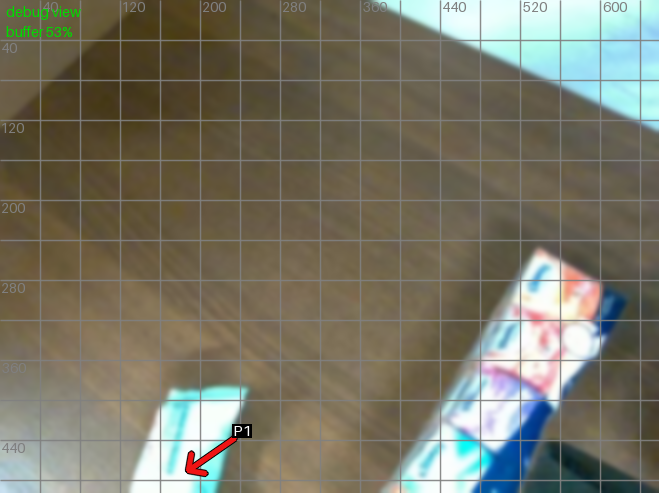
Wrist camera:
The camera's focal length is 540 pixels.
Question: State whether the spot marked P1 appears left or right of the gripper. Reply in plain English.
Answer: For alignment with the spot marked P1, the direction of travel is left.

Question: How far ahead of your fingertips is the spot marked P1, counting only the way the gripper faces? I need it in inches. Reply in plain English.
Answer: The fingertips would draw level with the spot marked P1 after a forward move of 8.6 in.

